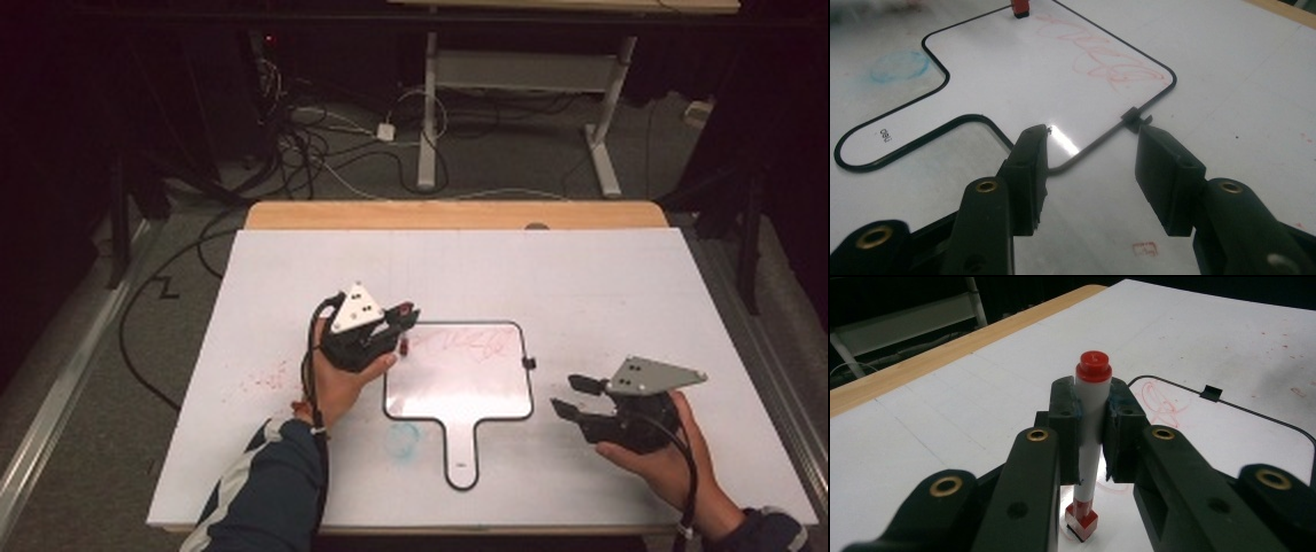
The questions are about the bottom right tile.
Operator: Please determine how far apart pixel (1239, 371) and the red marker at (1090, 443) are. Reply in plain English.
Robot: 26.3 centimetres or so.
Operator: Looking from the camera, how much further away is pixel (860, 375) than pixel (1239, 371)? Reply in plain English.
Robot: Just about 100.8 centimetres.
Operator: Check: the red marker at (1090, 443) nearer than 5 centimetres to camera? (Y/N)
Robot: N
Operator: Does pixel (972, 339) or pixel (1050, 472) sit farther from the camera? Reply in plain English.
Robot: Pixel (972, 339) sits farther back.
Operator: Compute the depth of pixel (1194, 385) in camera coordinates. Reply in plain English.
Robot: Maybe 26.4 centimetres.
